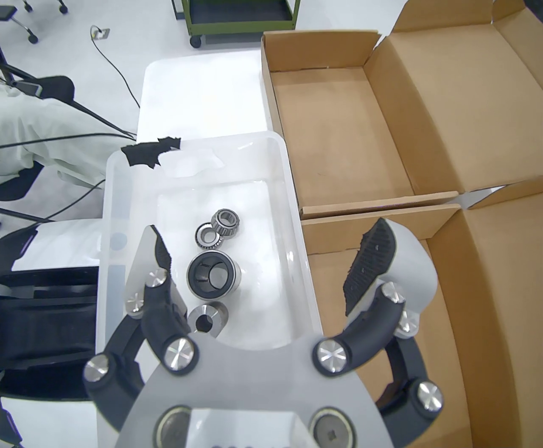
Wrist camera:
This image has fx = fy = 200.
The distance separating the larger black-lined sleeve near [214, 274] and the short metal bush near [205, 321] is roughly 4.8 cm.
To grasp the larger black-lined sleeve, the gripper must open about 5.0 cm.
The distance between the lens and the larger black-lined sleeve is 22.1 cm.
